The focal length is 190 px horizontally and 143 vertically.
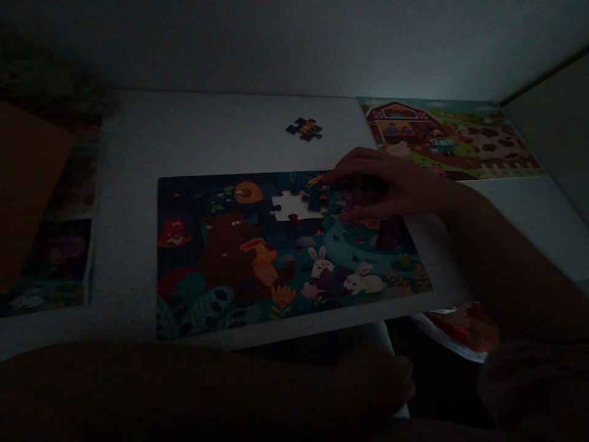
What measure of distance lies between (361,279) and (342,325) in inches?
2.64

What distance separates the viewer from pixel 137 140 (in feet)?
0.756

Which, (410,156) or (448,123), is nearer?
(410,156)

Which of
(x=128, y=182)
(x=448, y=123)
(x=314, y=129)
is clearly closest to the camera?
(x=128, y=182)

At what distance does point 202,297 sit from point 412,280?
0.809ft

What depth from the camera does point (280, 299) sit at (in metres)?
0.208

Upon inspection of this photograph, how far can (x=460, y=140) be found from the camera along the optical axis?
0.342 m

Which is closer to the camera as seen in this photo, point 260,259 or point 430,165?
point 260,259

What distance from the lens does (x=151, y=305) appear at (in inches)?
7.29

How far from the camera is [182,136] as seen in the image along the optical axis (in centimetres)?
24.4

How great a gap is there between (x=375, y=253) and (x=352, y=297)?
0.075m

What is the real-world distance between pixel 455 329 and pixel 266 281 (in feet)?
2.912

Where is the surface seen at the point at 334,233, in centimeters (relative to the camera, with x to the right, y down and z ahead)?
(5.0, 2.1, 24.3)

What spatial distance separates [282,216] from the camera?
0.239 metres

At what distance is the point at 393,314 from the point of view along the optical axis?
224 mm

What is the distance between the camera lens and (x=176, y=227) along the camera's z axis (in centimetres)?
21.0

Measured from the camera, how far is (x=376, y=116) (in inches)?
12.79

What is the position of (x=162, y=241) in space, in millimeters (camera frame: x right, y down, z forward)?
(-146, 30, 204)

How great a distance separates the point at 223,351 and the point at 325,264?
15.2cm

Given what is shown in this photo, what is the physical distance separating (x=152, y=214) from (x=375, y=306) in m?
0.292

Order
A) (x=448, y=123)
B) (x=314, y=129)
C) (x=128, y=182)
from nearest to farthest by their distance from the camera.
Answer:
(x=128, y=182), (x=314, y=129), (x=448, y=123)

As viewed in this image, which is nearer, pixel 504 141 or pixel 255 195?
pixel 255 195

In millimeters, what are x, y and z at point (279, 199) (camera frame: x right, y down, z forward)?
(-20, -37, 245)
